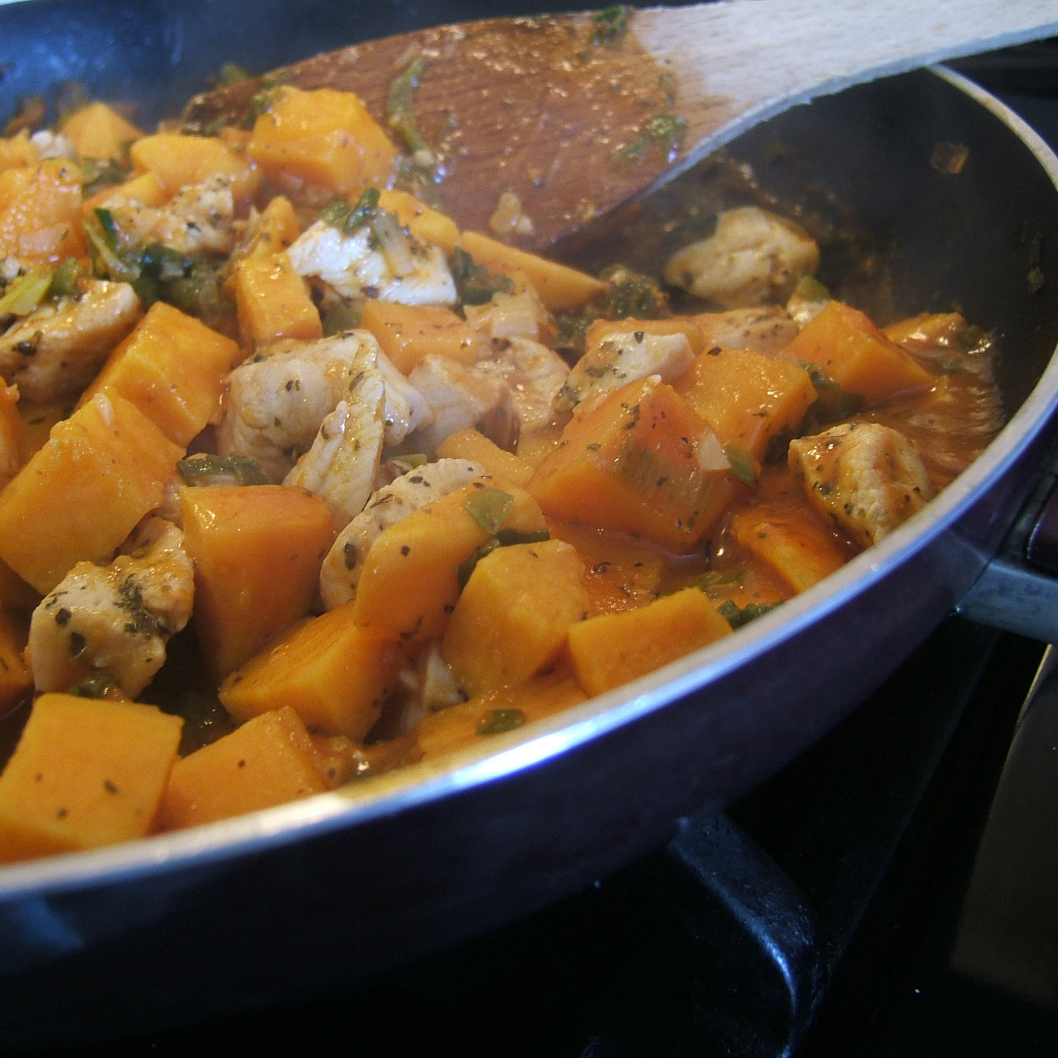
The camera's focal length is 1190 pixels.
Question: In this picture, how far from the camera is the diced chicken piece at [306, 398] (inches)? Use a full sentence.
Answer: From the viewpoint of this photo, the diced chicken piece at [306, 398] is 7.3 in away.

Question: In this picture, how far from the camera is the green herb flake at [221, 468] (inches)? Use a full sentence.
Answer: From the viewpoint of this photo, the green herb flake at [221, 468] is 7.3 in away.

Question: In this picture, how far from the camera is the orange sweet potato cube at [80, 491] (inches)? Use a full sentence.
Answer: From the viewpoint of this photo, the orange sweet potato cube at [80, 491] is 6.7 in away.

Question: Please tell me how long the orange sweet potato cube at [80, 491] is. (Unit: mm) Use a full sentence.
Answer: A ruler laid along the orange sweet potato cube at [80, 491] would read about 29 mm.

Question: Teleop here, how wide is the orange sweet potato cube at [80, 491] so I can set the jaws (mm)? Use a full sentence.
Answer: Edge to edge, the orange sweet potato cube at [80, 491] spans 18 mm.

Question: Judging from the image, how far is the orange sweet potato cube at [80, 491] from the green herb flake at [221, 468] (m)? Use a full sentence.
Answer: The actual distance between the orange sweet potato cube at [80, 491] and the green herb flake at [221, 468] is close to 0.022 m.

